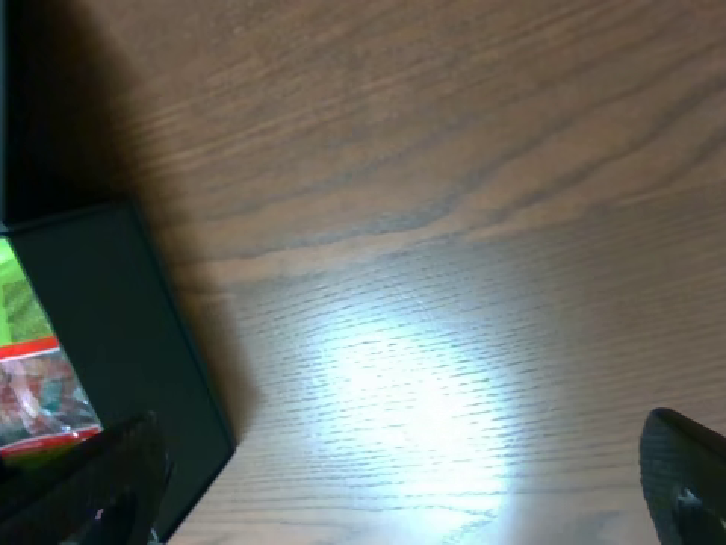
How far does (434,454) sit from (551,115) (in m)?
0.21

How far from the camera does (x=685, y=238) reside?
22.2 cm

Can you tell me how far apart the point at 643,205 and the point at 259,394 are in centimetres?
24.9

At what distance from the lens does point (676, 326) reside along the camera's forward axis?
0.24 metres

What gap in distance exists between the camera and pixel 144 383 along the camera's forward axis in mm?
282

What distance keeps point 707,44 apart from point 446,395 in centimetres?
21.4

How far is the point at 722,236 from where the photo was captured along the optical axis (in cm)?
21.8

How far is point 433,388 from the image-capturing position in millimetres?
286

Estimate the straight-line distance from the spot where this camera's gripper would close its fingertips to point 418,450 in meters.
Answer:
0.22

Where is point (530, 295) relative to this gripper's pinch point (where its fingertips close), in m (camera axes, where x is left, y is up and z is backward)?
(-0.082, 0.022, -0.157)

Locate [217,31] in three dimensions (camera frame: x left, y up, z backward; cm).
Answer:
(7.4, 12.3, -25.3)

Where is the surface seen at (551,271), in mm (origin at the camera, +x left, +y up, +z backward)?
(-97, 0, -245)

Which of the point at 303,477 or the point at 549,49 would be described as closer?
the point at 549,49

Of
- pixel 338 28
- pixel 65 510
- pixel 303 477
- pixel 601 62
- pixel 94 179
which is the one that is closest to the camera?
pixel 65 510

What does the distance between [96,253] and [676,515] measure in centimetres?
27.4

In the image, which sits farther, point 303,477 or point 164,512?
point 303,477

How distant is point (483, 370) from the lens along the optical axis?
10.75 inches

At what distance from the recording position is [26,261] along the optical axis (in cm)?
23.2

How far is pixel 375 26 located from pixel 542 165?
103 millimetres

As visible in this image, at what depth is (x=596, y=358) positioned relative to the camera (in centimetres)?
25.3

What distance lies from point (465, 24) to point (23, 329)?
12.50 inches

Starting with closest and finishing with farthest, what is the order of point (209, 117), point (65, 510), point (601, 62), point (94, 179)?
point (65, 510)
point (601, 62)
point (209, 117)
point (94, 179)

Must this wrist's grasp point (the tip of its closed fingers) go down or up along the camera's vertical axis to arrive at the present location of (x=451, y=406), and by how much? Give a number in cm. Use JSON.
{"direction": "down", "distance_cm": 4.4}

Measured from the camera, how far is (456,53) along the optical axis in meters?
0.23

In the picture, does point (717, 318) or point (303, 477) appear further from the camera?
point (303, 477)

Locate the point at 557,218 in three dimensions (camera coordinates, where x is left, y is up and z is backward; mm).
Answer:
(-96, 27, -236)

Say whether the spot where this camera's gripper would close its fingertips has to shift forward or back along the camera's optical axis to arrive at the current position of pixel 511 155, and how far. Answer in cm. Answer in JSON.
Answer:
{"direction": "forward", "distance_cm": 13.8}
